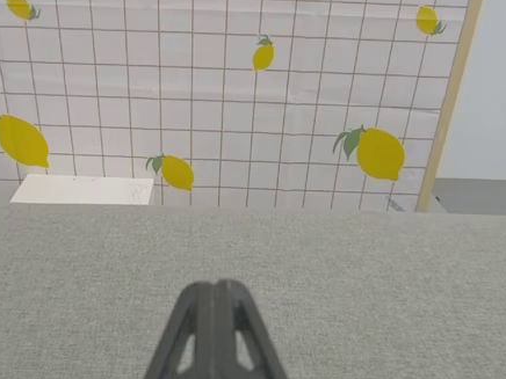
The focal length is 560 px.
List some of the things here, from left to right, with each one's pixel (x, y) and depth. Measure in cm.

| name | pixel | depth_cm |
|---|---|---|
| white panel | [38, 188] | 94.2 |
| lemon print panel | [175, 170] | 95.2 |
| lemon print panel | [378, 153] | 91.5 |

